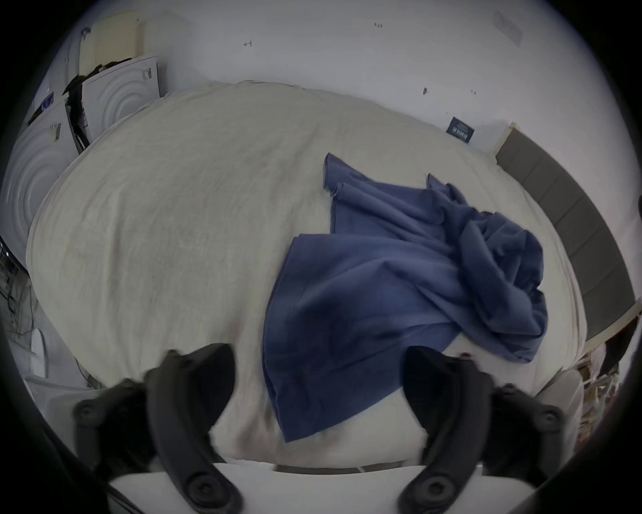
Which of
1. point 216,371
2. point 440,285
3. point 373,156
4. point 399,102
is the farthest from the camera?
point 399,102

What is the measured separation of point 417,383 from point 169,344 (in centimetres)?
16.1

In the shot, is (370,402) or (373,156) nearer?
(370,402)

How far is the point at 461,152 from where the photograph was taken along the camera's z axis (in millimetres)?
520

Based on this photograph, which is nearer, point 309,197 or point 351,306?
point 351,306

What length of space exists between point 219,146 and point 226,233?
0.601ft

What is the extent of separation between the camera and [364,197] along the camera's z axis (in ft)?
0.63

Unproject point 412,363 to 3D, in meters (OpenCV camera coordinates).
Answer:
(0.049, 0.057, 0.084)

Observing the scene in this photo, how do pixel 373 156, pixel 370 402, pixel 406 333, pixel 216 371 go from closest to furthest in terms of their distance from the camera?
pixel 216 371
pixel 370 402
pixel 406 333
pixel 373 156

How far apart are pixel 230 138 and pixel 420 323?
0.37 meters

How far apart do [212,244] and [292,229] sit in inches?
2.94

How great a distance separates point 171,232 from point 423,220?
28.5 cm

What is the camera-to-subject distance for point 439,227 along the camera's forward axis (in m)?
0.22

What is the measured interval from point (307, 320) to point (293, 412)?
0.07m

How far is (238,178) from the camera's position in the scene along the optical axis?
7.86 inches

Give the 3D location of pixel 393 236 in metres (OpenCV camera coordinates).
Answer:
(0.076, -0.023, 0.193)

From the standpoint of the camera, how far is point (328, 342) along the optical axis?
0.415 feet

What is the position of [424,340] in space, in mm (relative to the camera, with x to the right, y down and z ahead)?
(91, 73, 143)

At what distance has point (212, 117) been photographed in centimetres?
30.5

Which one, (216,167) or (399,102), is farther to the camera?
(399,102)

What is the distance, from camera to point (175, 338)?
0.343 ft

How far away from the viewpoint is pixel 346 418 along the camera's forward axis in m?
0.10

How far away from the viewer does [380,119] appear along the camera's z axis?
0.47 meters
